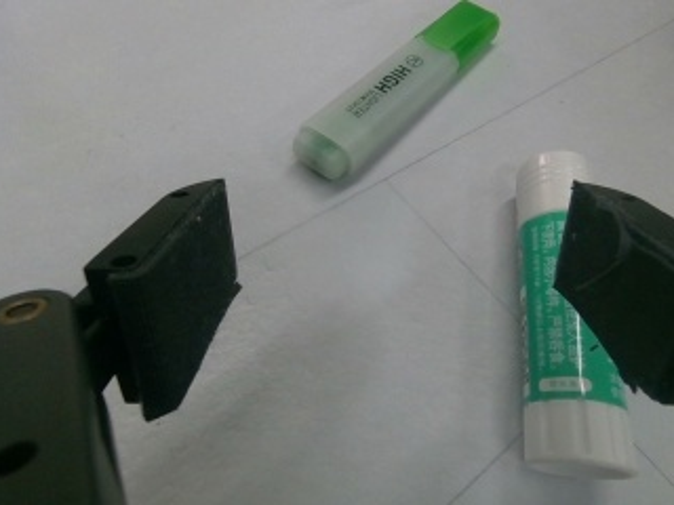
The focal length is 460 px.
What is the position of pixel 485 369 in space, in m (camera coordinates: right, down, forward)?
(0.044, 0.035, 0.134)

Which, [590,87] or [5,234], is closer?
[5,234]

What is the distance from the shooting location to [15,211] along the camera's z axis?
155 mm

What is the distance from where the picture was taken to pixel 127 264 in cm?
7.4

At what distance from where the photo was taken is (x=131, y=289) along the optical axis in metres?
0.071

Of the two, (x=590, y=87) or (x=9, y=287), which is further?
(x=590, y=87)

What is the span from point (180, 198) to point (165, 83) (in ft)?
0.385

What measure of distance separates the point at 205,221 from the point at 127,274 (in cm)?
2.4

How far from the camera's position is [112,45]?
0.199m

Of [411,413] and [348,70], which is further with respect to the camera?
[348,70]

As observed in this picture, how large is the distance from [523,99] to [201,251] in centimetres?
16.4

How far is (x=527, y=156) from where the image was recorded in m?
0.178

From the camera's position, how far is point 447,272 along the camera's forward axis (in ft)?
0.492

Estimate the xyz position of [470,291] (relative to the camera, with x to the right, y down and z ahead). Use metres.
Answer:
(0.044, 0.013, 0.147)

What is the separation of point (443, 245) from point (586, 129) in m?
0.091

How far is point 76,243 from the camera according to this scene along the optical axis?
150mm

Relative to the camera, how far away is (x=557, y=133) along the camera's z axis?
0.606ft

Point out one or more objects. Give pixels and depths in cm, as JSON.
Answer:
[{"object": "bright green cap", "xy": [462, 28], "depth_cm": 19.6}, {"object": "green label", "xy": [552, 348], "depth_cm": 11.5}]
